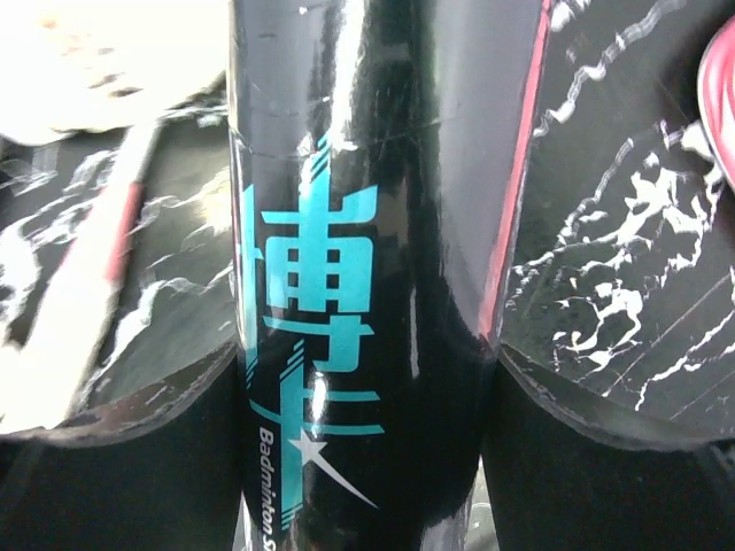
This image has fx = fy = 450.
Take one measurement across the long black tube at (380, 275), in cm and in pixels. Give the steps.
Physical size ≈ 5.4 cm
Edges: (238, 275), (504, 275)
Apparent size = 504 - 238 = 266 px
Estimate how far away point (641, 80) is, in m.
0.20
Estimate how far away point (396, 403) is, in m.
0.09
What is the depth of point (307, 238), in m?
0.08
